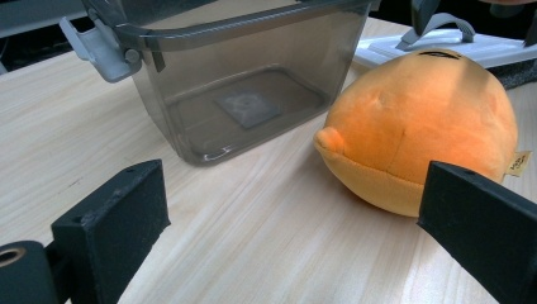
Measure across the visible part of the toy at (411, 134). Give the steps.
Actual size ≈ 12.7 cm
Opposite edges: (330, 170), (507, 94)
Size in pixels = √((507 − 330)² + (170 − 94)²) = 193 px
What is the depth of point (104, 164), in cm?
25.3
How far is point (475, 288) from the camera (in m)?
0.180
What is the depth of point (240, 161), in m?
0.259
